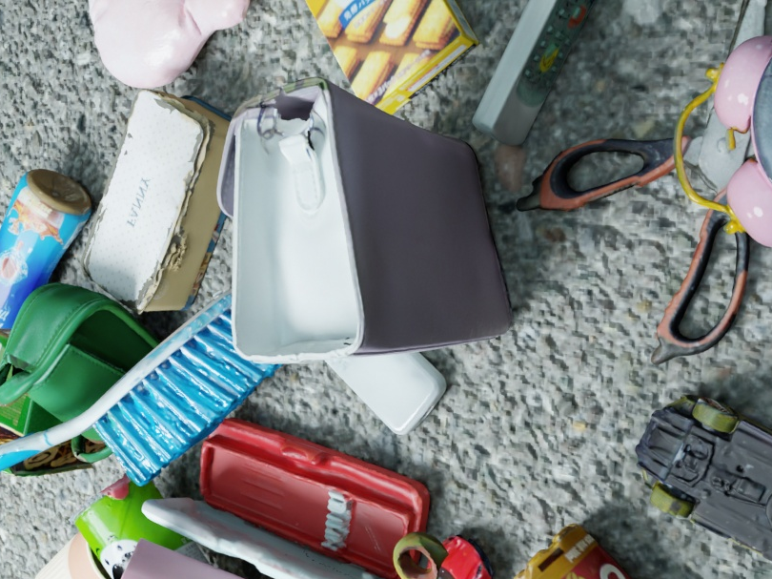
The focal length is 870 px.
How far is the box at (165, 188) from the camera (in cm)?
70.8
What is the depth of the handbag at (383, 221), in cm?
52.8
